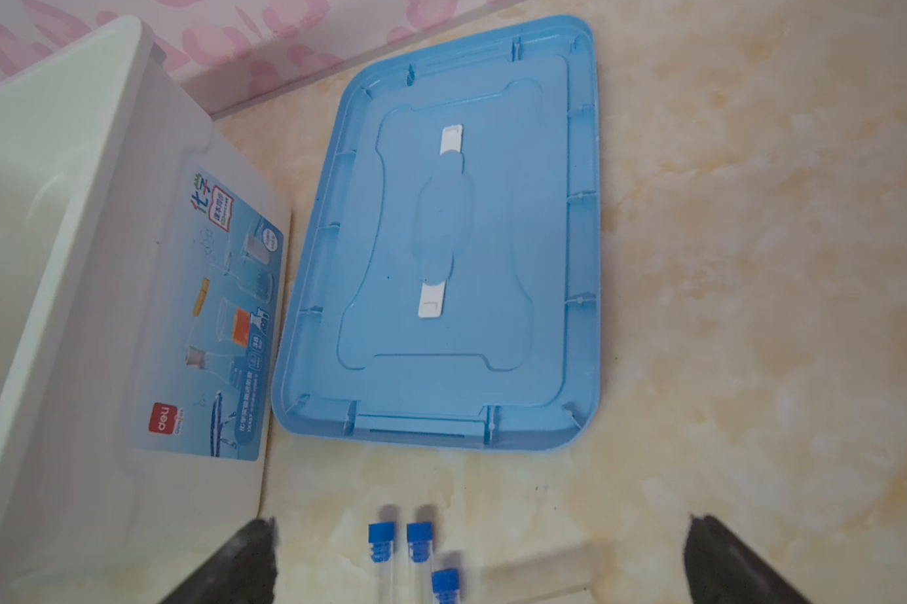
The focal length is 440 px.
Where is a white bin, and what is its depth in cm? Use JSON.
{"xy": [82, 226], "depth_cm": 21.9}
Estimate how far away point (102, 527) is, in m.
0.214
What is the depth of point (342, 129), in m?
0.426
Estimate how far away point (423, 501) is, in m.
0.285
